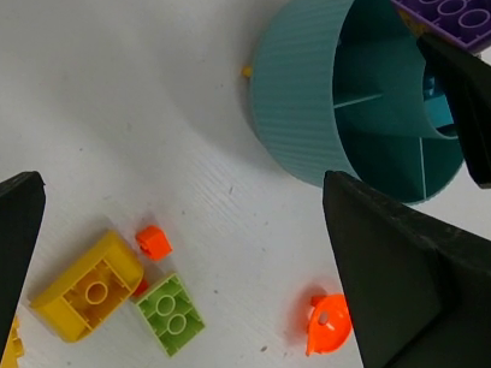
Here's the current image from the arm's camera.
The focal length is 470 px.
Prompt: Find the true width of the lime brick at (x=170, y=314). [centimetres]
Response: 3.1 centimetres

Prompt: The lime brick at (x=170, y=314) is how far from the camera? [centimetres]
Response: 29.7 centimetres

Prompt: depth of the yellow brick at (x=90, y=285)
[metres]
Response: 0.266 metres

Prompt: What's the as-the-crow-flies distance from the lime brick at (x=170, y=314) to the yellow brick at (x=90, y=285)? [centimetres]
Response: 6.0 centimetres

